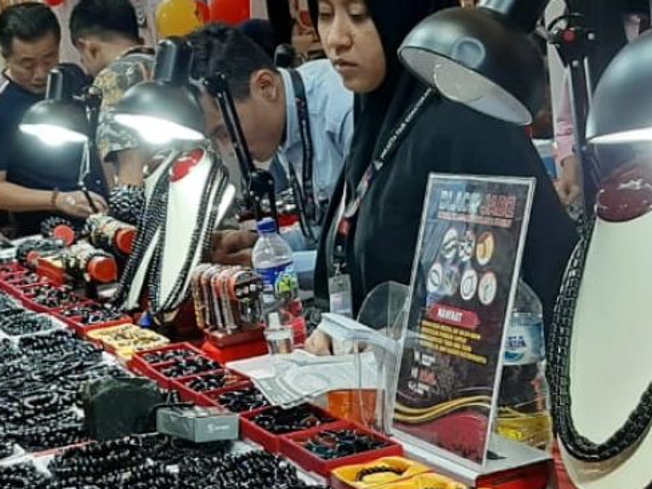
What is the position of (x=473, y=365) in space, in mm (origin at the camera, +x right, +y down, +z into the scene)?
(237, 195, 2065)

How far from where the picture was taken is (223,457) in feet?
7.75

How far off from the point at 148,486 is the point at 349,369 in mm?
471

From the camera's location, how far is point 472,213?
216 centimetres

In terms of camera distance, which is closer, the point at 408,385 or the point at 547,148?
the point at 408,385

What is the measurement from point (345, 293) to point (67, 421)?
2.35ft

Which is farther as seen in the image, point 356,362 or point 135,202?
point 135,202

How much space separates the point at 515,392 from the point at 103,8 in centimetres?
399

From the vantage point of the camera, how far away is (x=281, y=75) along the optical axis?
4065 mm

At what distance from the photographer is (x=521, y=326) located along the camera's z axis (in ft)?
6.73

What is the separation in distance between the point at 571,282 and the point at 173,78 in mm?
1936

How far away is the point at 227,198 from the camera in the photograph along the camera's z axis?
148 inches

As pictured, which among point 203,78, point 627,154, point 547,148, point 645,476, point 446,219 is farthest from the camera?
point 547,148

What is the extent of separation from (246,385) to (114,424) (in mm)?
328

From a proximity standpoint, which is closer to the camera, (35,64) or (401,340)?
(401,340)

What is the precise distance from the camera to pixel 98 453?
2.47 meters

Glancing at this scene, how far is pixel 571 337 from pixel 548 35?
1.73 ft

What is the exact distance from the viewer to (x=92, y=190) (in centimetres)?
601

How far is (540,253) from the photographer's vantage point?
228 centimetres

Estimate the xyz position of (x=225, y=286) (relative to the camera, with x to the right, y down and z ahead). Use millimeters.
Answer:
(-262, 110, 3295)

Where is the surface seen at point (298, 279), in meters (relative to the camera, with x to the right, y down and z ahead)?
(-0.08, 0.10, 3.50)

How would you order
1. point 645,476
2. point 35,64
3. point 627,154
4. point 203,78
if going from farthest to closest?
point 35,64 > point 203,78 > point 627,154 > point 645,476

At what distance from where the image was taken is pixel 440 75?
6.97ft
